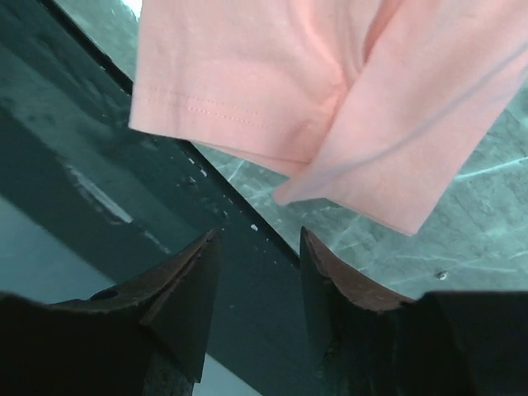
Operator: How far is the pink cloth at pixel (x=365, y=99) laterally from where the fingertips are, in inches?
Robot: 2.4 in right.
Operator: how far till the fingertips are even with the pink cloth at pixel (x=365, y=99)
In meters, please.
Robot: 0.086 m.
